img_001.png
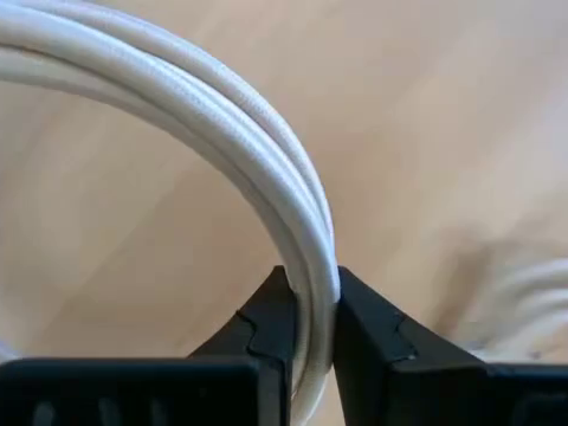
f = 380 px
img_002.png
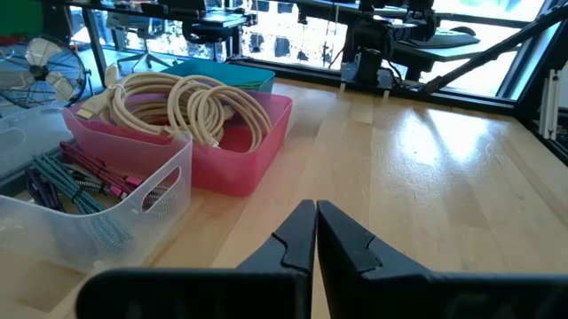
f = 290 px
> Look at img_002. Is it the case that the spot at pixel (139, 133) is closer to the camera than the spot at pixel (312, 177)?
Yes
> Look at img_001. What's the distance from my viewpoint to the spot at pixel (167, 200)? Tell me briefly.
0.151 m or so.
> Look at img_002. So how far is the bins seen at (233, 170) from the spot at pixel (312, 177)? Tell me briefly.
It comes to 0.122 m.
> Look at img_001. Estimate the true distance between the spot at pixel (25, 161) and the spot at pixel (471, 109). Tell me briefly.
Close to 0.184 m.
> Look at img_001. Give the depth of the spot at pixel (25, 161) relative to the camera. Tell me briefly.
0.135 m or so.
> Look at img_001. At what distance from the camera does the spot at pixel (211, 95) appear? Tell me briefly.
Somewhere near 0.074 m.
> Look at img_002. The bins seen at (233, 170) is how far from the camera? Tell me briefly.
Approximately 0.317 m.
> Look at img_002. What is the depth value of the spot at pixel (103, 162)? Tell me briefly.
It's about 0.332 m away.
